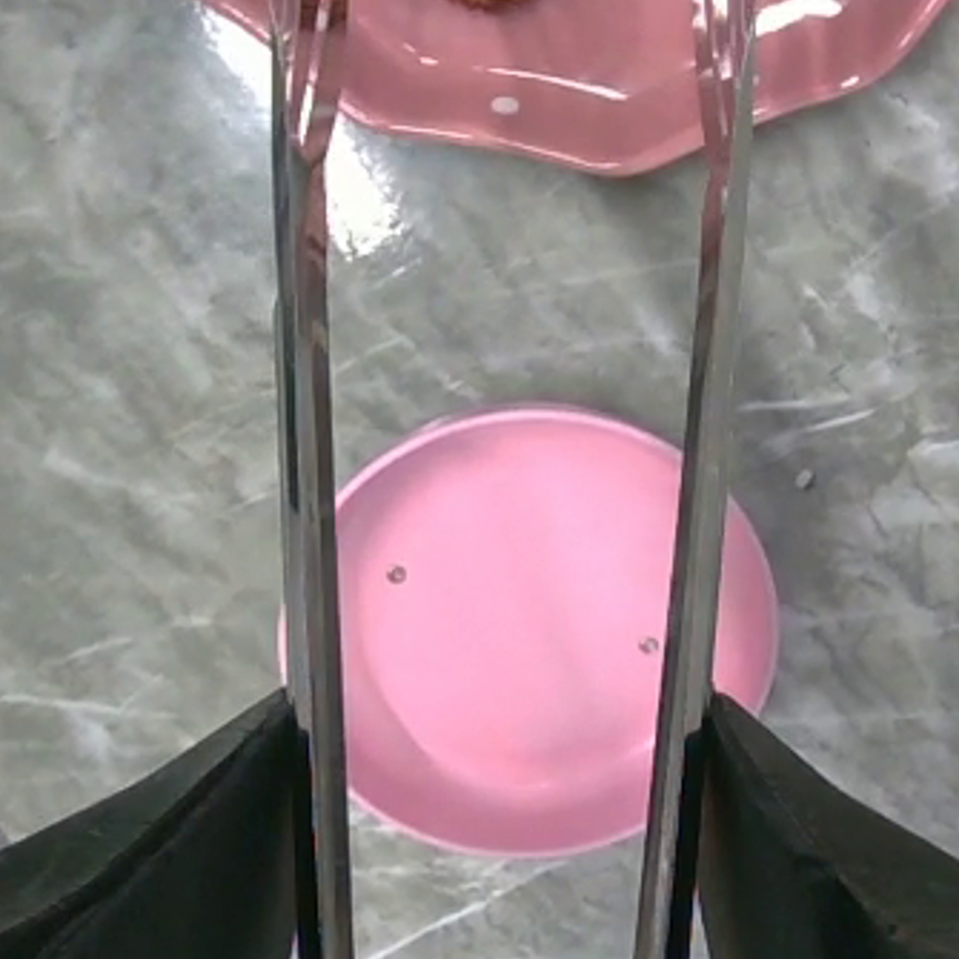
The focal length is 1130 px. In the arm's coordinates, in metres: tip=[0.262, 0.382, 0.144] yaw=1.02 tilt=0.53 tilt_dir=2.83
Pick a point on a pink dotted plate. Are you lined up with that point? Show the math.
Pink dotted plate: at (571, 78)
Going straight down, the gripper lands at: (591, 478)
Gap right in the picture ≈ -0.005 m
Gap up in the picture ≈ 0.083 m
Picture right, in the arm's axes = (cos(yaw), sin(yaw)) = (cos(1.02), sin(1.02)) = (0.523, 0.852)
Picture up, in the arm's axes = (-sin(yaw), cos(yaw)) = (-0.852, 0.523)
Move = gap right · picture right + gap up · picture up = -0.005 · (0.523, 0.852) + 0.083 · (-0.852, 0.523) = (-0.073, 0.039) m
New position = tip + move = (0.262, 0.382) + (-0.073, 0.039) = (0.189, 0.421) m
Length of the move = √((-0.073)² + 0.039²) = 0.083 m
Lined up (within 0.02 m)? 0.083 ≥ 0.02, so no
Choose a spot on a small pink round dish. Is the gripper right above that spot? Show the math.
Small pink round dish: at (508, 536)
Going straight down, the gripper lands at: (591, 478)
Gap right in the picture ≈ -0.020 m
Gap up in the picture ≈ -0.016 m
Picture right, in the arm's axes = (cos(yaw), sin(yaw)) = (cos(1.02), sin(1.02)) = (0.523, 0.852)
Picture up, in the arm's axes = (-sin(yaw), cos(yaw)) = (-0.852, 0.523)
Move = gap right · picture right + gap up · picture up = -0.020 · (0.523, 0.852) + (-0.016) · (-0.852, 0.523) = (0.003, -0.025) m
New position = tip + move = (0.262, 0.382) + (0.003, -0.025) = (0.265, 0.357) m
Length of the move = √(0.003² + (-0.025)²) = 0.025 m
Lined up (within 0.02 m)? 0.025 ≥ 0.02, so no
